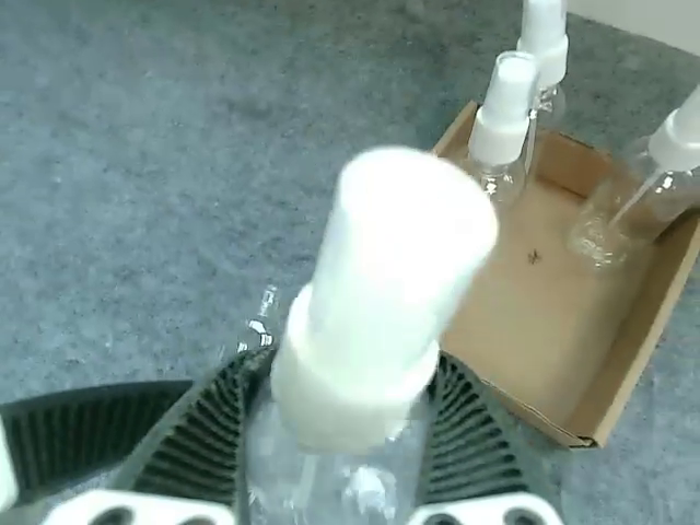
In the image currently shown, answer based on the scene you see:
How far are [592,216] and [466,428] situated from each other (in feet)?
0.753

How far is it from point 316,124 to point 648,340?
25.2 cm

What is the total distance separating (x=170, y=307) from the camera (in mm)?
313

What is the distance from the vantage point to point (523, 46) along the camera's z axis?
0.220 metres

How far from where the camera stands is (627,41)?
371mm

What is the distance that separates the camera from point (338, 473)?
0.097 m

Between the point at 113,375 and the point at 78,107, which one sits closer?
the point at 113,375

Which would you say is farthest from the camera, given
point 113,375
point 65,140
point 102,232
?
point 65,140

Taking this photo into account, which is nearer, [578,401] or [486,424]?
[486,424]

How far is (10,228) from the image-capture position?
1.129 ft

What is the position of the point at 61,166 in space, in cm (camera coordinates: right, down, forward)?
(-21.9, -7.0, 36.1)

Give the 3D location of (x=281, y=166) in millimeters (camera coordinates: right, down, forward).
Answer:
(-57, -68, 348)

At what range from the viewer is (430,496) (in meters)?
0.079

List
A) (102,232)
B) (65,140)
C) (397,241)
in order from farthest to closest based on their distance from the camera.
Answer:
(65,140) > (102,232) > (397,241)

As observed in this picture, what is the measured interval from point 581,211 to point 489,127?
0.126 m

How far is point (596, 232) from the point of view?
0.945 ft

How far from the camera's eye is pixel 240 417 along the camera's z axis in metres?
0.091

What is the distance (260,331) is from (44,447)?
0.191 m

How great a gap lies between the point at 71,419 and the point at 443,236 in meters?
0.100

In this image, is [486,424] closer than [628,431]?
Yes

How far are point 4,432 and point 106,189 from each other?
28.1 centimetres

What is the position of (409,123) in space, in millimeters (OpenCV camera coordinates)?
(34, -101, 356)

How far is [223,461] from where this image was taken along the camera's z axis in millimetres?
83
